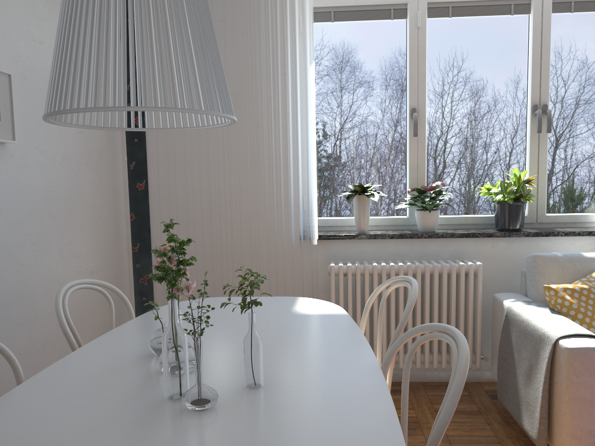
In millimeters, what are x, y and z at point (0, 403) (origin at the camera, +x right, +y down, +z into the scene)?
(-690, 398, 1197)

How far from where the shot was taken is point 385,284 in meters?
1.97

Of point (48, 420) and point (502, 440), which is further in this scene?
point (502, 440)

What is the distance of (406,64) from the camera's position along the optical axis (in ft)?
10.8

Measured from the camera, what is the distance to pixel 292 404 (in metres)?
1.16

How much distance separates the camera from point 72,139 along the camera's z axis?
258cm

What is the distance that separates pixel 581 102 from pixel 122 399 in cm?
324

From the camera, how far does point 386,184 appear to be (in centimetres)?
338

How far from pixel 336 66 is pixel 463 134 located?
0.93 m

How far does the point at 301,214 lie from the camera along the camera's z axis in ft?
10.1

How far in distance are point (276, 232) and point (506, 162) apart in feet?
5.11

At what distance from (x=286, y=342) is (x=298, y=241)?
5.12ft

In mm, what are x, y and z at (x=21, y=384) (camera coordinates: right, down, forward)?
(-698, 387, 1305)

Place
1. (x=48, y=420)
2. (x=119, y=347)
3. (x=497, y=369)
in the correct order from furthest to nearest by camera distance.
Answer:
(x=497, y=369)
(x=119, y=347)
(x=48, y=420)

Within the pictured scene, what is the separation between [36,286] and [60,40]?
179 centimetres

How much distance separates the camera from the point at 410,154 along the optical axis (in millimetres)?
3313

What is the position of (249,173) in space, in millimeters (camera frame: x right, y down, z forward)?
(-287, -348, 3084)

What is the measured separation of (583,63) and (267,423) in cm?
320

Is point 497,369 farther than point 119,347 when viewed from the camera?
Yes

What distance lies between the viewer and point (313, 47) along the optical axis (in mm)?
3007

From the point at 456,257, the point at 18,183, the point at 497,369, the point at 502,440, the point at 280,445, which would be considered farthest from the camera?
the point at 456,257

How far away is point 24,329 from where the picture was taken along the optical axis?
215cm
